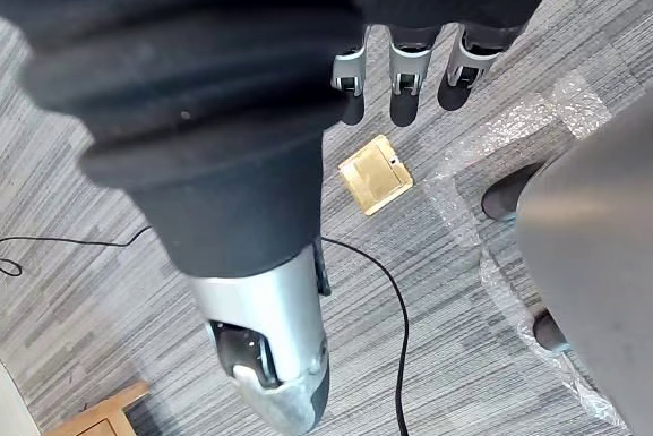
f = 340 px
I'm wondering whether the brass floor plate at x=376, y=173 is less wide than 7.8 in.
yes

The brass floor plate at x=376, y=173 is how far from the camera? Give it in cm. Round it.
64

